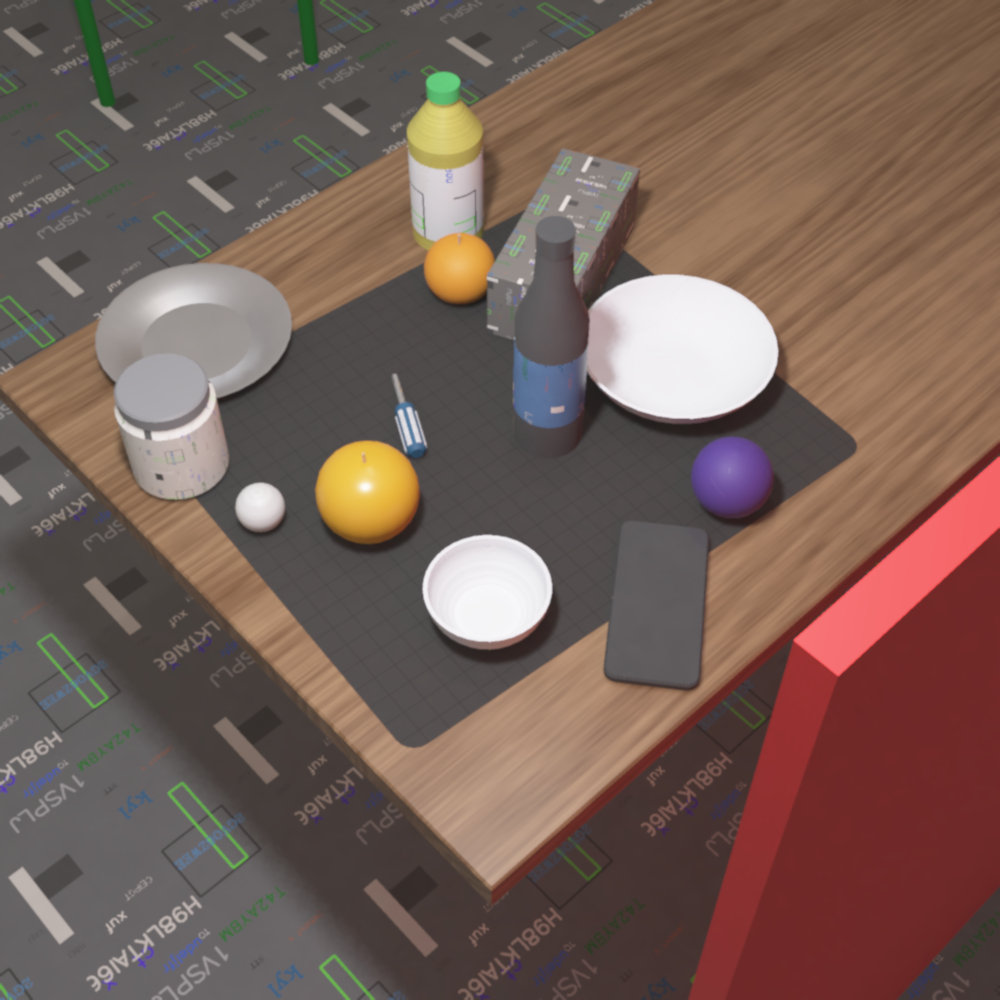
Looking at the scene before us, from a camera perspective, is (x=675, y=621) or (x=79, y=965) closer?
(x=675, y=621)

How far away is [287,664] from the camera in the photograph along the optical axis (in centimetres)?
112.7

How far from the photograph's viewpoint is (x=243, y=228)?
2438mm

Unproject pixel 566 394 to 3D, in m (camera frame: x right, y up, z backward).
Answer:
(0.054, 0.086, -1.194)

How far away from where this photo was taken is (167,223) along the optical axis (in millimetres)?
2446

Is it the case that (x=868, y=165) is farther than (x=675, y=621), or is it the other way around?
(x=868, y=165)

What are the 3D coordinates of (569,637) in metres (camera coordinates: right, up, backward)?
(0.054, -0.107, -1.142)

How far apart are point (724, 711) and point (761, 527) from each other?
2.338 ft

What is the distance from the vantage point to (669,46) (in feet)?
5.314

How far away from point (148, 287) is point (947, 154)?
0.815 meters

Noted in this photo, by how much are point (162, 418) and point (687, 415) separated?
44.6 cm

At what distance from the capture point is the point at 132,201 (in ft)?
8.137

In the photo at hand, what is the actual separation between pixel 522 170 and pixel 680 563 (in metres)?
0.512

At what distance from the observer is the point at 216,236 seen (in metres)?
2.426

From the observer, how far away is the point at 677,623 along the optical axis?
1.140m

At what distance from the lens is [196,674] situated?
1906 mm

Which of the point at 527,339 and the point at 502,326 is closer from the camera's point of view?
the point at 527,339
